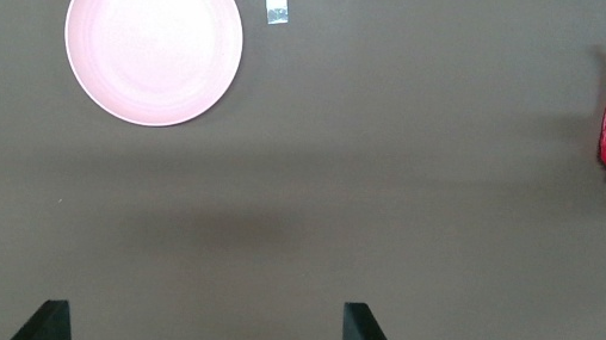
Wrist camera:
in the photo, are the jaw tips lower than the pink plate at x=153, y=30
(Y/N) Y.
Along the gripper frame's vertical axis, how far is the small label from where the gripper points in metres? Up: 0.175 meters.
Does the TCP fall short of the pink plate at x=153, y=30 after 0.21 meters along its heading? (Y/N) Y.
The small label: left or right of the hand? Right.
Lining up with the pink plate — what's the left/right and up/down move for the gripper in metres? Left: 0.088 meters / up: 0.154 meters.
